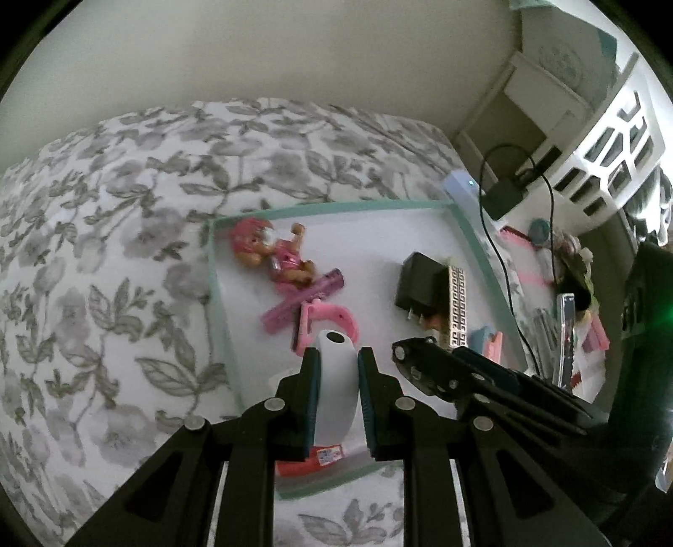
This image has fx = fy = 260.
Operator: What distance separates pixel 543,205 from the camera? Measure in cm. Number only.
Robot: 33.8
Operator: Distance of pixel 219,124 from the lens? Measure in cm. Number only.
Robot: 29.3
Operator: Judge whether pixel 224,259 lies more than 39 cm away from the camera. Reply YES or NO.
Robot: NO.
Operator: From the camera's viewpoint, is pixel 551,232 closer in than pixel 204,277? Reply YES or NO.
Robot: NO.
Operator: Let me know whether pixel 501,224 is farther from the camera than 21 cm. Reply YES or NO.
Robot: YES.
